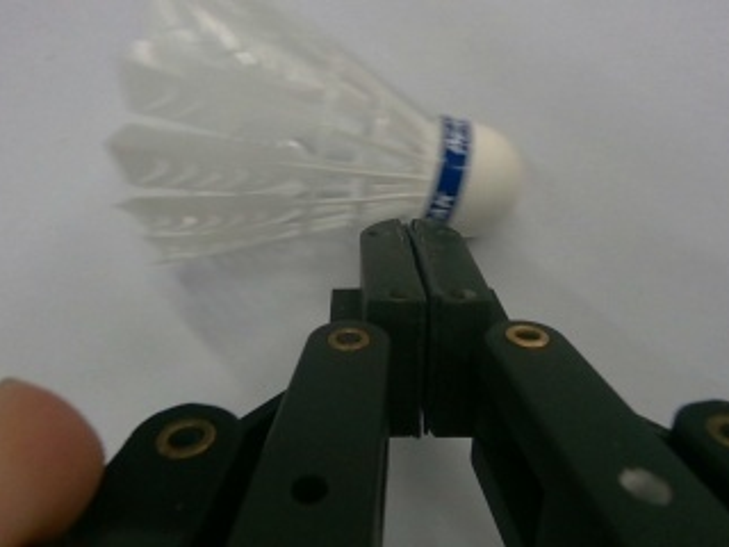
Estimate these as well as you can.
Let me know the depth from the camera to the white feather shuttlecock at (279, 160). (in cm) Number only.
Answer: 10.5
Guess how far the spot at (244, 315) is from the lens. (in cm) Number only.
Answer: 12.2
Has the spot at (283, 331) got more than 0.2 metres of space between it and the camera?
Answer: Nope
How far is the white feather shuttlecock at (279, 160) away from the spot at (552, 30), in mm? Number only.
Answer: 97
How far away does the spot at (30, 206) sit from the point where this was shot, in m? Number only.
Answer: 0.137
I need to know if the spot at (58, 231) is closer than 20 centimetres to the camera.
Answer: Yep
